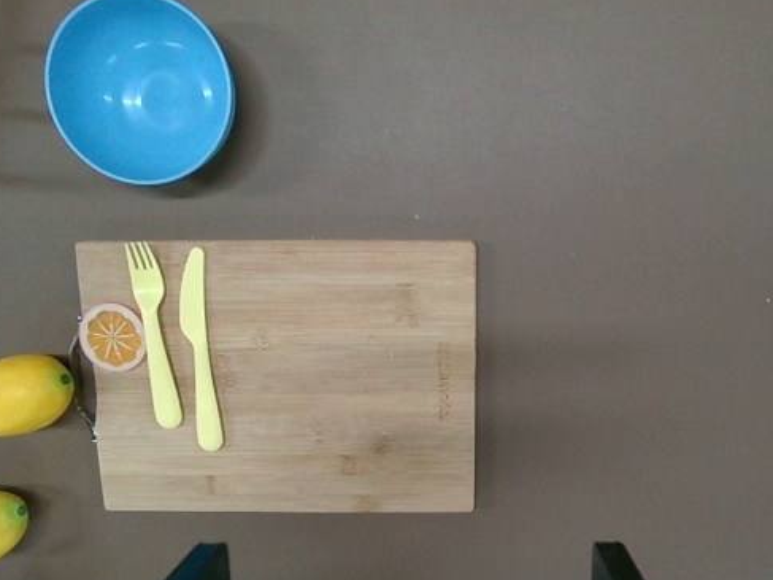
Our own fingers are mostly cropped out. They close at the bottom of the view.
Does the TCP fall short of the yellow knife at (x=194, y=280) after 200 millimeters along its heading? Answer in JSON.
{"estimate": true}

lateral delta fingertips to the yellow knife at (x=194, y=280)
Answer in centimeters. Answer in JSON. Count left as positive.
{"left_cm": 20.3}

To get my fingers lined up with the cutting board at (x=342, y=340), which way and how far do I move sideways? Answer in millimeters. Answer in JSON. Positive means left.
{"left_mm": 82}

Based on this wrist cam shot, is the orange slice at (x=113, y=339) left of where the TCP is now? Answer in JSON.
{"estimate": true}

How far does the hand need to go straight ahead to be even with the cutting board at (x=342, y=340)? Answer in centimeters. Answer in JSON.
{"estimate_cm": 35.8}

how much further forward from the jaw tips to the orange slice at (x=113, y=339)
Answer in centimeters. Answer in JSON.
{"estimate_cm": 35.3}

